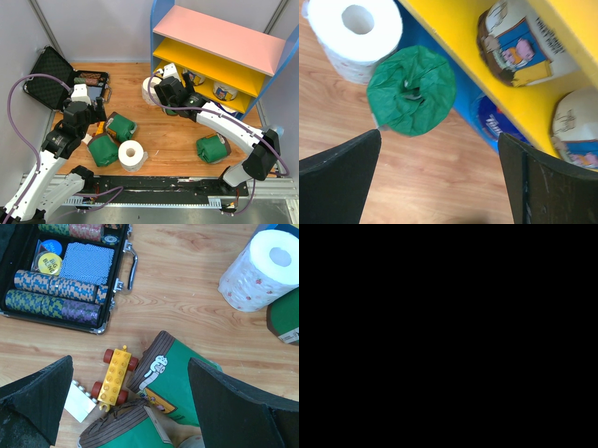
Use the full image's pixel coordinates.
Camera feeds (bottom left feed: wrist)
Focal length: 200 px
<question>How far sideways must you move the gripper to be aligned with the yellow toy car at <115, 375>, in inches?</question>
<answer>left 1.1 in</answer>
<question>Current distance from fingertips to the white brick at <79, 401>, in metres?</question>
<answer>approx. 0.228 m</answer>
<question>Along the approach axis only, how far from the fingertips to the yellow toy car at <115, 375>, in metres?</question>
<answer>approx. 0.092 m</answer>
